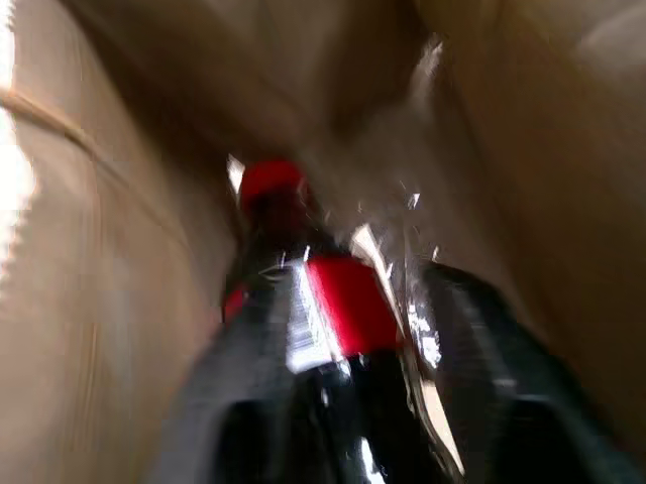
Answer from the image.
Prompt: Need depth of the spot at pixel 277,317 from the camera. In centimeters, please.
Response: About 8 centimeters.

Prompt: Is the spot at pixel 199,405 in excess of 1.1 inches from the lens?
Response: yes

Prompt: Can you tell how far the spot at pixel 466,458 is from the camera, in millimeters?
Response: Approximately 72 millimeters.

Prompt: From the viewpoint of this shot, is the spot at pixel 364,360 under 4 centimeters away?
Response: no

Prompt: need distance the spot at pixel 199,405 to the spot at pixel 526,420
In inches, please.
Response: The distance is about 2 inches.

